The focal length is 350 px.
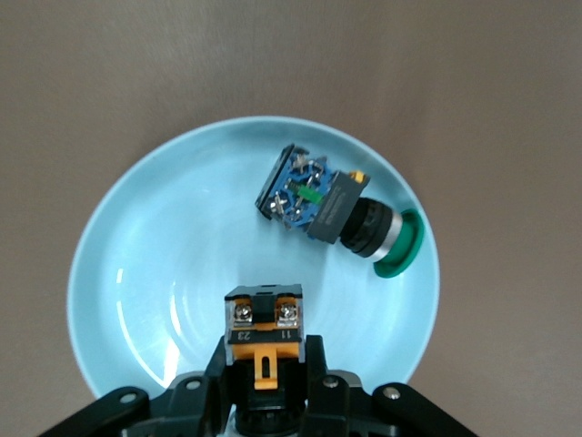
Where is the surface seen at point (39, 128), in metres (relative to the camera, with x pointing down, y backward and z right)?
(-0.042, -0.158, -0.115)

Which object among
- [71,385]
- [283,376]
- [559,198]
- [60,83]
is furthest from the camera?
[559,198]

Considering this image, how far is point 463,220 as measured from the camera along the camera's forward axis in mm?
208

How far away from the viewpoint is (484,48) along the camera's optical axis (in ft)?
0.629

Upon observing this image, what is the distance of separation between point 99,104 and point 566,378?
13.17 inches

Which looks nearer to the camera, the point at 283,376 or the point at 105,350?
the point at 283,376

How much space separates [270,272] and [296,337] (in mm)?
64

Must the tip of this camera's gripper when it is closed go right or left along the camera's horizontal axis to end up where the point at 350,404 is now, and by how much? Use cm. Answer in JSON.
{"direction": "right", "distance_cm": 2.8}

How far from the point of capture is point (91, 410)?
0.339ft

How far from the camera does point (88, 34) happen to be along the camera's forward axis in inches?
6.11

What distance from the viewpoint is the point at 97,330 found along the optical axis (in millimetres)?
169

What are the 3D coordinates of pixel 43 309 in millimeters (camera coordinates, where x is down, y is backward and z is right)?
(43, -171, -123)

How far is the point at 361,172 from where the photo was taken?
16.5 cm

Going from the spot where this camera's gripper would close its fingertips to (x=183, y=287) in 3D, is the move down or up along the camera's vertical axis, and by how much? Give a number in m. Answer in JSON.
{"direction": "up", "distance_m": 0.029}

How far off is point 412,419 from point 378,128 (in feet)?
0.458

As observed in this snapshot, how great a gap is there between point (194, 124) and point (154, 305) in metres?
0.093

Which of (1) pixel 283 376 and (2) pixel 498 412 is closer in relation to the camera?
(1) pixel 283 376

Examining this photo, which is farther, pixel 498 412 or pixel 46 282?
pixel 498 412

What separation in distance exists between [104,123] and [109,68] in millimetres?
25

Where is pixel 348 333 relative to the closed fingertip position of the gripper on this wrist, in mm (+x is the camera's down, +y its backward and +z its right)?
(2, -39, 42)

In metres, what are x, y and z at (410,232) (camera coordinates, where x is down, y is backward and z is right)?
(0.005, -0.171, 0.057)

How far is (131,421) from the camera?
0.104m

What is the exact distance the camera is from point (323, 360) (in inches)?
5.45

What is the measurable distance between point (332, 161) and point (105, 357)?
14.8 cm

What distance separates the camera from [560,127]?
0.688 feet

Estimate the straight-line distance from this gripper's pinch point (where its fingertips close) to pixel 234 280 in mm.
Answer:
43

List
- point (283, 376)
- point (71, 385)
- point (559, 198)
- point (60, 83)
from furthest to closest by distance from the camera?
point (559, 198), point (71, 385), point (60, 83), point (283, 376)
